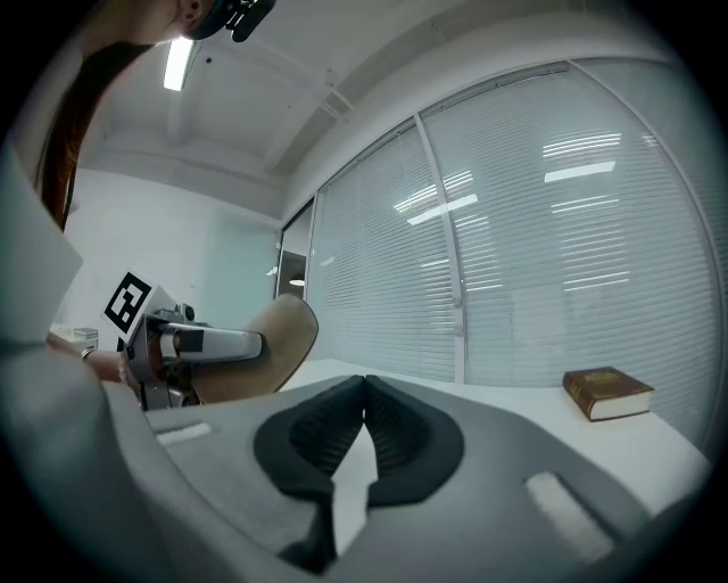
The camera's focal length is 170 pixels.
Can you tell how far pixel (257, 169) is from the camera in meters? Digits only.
2.067
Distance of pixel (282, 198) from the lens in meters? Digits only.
2.314
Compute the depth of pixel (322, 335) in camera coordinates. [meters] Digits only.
1.124
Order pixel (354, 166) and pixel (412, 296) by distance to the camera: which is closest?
pixel (412, 296)
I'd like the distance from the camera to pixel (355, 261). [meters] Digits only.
1.009
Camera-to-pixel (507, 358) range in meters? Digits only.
0.431
